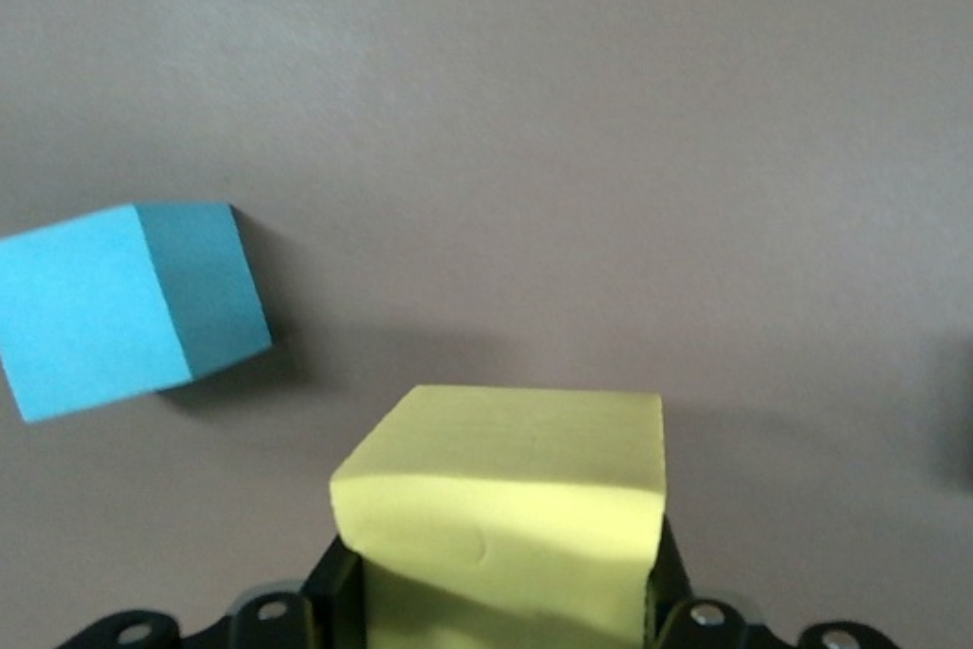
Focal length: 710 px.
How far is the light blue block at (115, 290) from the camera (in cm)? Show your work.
Actual size ≈ 5.9 cm
Opposite edges: (94, 213), (144, 393)
Apparent size = √((144 - 94)² + (393 - 213)²) = 187 px
Depth = focal length · actual size / apparent size = 710 · 5.9 / 187 = 22.4 cm
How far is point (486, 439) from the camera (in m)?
0.148
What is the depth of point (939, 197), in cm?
26.4
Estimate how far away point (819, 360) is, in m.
0.274
